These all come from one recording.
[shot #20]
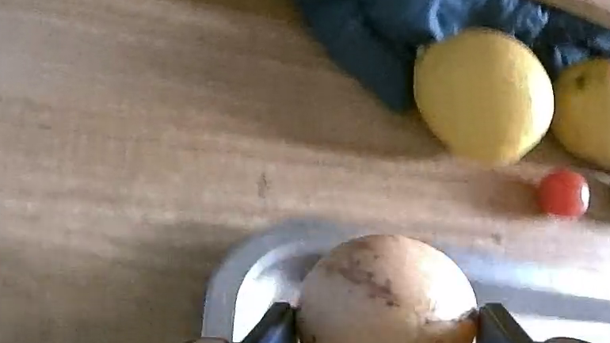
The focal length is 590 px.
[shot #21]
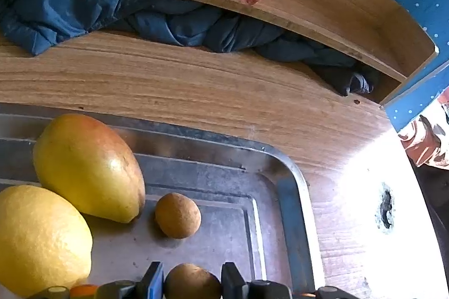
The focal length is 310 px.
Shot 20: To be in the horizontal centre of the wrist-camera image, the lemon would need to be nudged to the left.
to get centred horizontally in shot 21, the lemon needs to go right.
